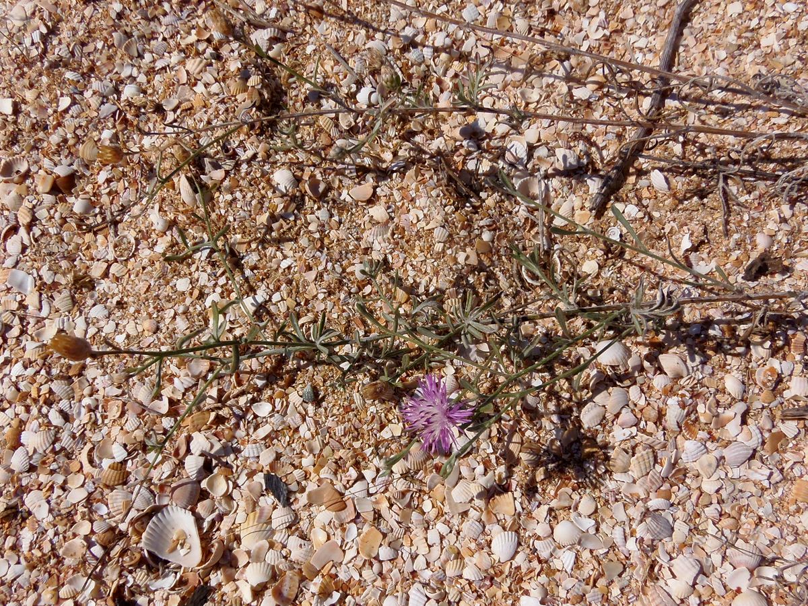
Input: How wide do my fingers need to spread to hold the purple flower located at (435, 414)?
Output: Approximately 3.0 centimeters
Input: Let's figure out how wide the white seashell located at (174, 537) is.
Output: Approximately 2.6 centimeters
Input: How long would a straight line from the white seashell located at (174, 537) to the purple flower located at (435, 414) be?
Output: Approximately 11.8 centimeters
